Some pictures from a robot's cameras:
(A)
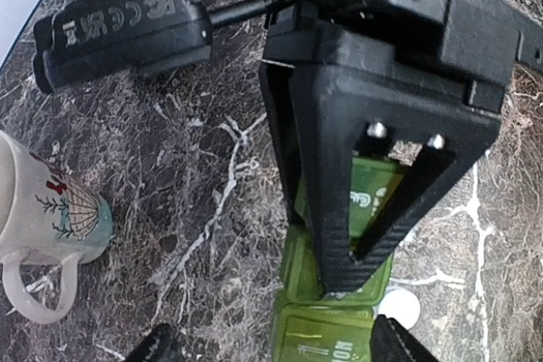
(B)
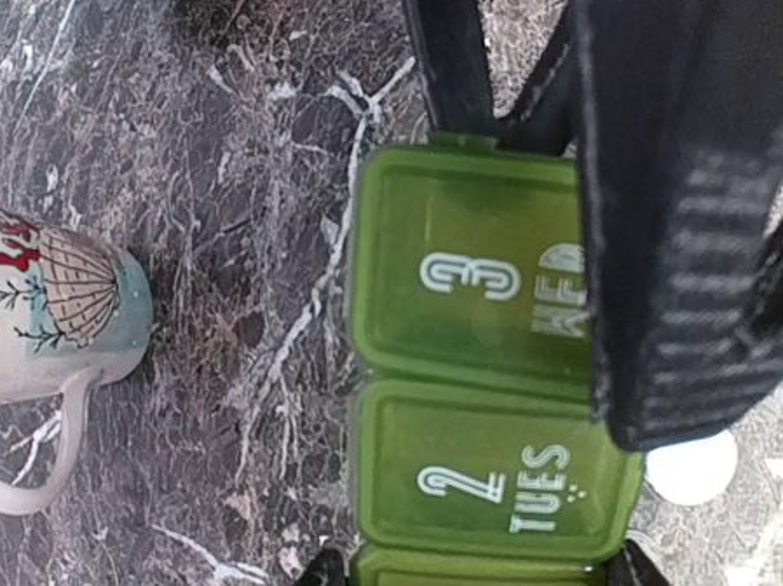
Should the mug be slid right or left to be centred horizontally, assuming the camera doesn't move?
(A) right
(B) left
(A)
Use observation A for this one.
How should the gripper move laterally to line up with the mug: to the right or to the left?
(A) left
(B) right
(A)
